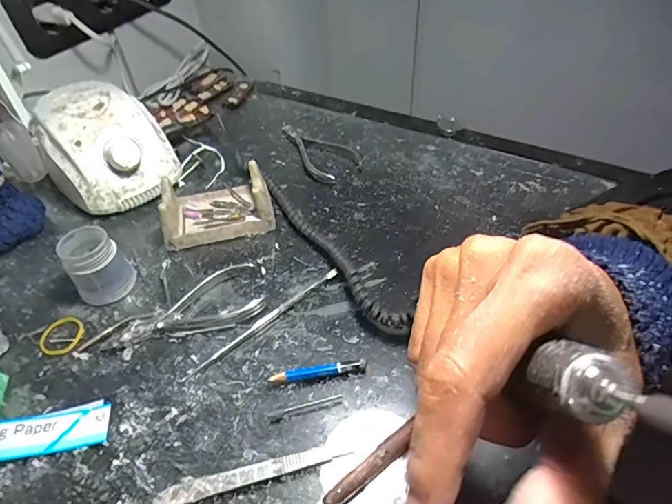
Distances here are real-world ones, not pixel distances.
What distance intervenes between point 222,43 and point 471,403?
70.9cm

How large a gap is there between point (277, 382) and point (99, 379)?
0.13 metres

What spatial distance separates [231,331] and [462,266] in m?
0.24

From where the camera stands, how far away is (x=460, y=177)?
17.74 inches

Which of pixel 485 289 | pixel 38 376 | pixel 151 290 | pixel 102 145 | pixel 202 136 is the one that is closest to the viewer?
pixel 485 289

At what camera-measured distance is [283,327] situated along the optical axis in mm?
335

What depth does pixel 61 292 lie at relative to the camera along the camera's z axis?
14.60 inches

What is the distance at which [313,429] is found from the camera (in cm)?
28.2

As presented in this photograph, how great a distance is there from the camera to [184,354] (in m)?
0.32

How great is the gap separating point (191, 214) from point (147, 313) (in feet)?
0.35

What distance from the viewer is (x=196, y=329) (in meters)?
0.33

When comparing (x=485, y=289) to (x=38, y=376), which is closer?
(x=485, y=289)

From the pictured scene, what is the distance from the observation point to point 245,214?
41.1cm

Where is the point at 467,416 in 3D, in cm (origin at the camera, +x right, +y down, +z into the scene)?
(3.2, 4.1, 10.9)

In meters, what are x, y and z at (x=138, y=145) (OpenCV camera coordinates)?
(-0.189, -0.101, 0.422)

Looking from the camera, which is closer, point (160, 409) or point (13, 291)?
point (160, 409)

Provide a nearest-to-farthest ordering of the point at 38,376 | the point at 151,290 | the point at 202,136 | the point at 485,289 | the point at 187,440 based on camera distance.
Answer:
the point at 485,289 < the point at 187,440 < the point at 38,376 < the point at 151,290 < the point at 202,136

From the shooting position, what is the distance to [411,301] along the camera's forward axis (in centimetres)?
34.3

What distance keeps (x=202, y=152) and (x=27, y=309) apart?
0.787 ft

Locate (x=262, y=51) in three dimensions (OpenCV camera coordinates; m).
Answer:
(-0.107, -0.296, 0.649)

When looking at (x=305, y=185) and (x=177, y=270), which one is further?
(x=305, y=185)

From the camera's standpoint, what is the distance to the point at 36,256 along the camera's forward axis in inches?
15.82

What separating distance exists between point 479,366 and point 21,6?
1.951 ft
